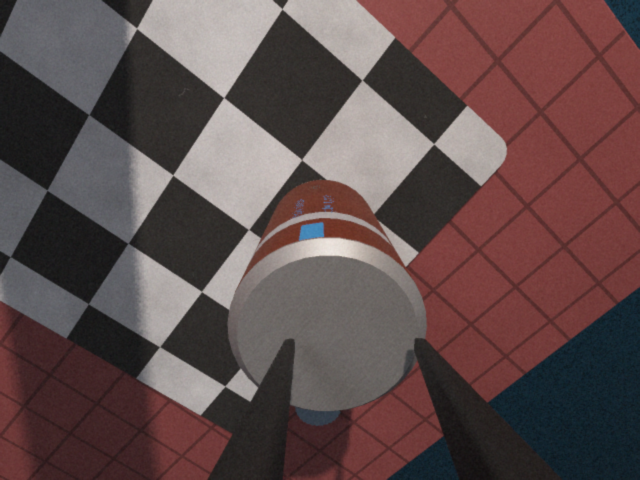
Lateral offset direction of the point at column 606, row 26 relative to the TCP: left or right? Tell me briefly.
Answer:
Going by the photo, right.
Lateral offset direction of the point at column 616, row 120 relative to the TCP: left or right? Tell me briefly.
Answer:
Going by the photo, right.
Lateral offset direction of the point at column 258, row 127 relative to the TCP: left or right? Tell me briefly.
Answer:
Going by the photo, left.
vertical distance from gripper axis to the can (tool frame)? Tell me briefly.
Answer:
Jog 1.2 centimetres up.
Say whether I should move up or down, in my camera's view, to point at the point at column 258, row 127. Tell me briefly.
Answer:
Up from the camera's view.
To aim at the point at column 616, row 120, must I shift up or down in what my camera sees? Use a full sentence.
Answer:
Head up to aim at the point at column 616, row 120.
Measured only along the gripper's pointing direction, how far away from the fingertips is the point at column 258, row 127? Tell me briefly.
Answer:
12.6 centimetres along the approach axis.
